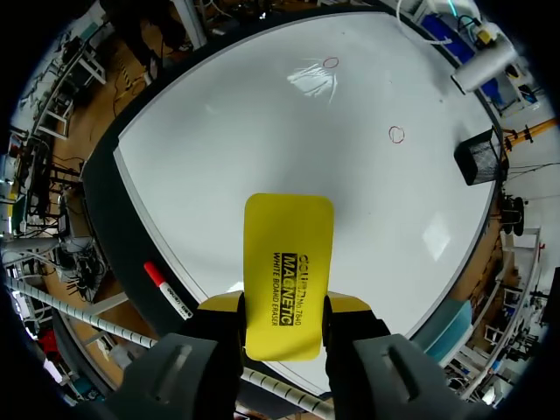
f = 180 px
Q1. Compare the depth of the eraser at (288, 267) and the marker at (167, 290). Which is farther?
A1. The marker.

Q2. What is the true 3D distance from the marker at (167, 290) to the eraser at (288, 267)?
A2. 203 millimeters.

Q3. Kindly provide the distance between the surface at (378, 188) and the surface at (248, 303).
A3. 201 millimeters.

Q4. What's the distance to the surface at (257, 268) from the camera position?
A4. 91 millimeters.

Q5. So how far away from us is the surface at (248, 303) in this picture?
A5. 89 millimeters.

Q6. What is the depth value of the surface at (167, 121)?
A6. 211 millimeters.

